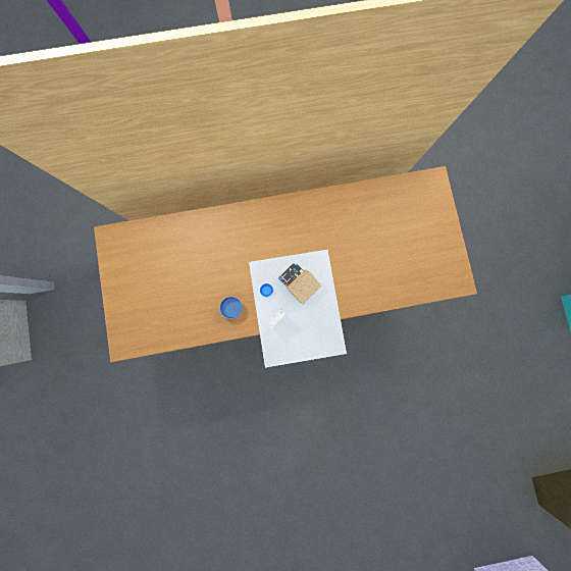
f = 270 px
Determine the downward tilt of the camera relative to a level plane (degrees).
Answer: 85°.
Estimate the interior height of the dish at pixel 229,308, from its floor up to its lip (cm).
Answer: 3.0 centimeters.
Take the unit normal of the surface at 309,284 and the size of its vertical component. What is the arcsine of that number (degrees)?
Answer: 62°.
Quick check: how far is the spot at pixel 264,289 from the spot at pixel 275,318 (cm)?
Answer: 12.9 centimeters.
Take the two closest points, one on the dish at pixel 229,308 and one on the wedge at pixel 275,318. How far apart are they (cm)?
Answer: 11.2 centimeters.
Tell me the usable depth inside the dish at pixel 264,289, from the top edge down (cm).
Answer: 1.3 centimeters.
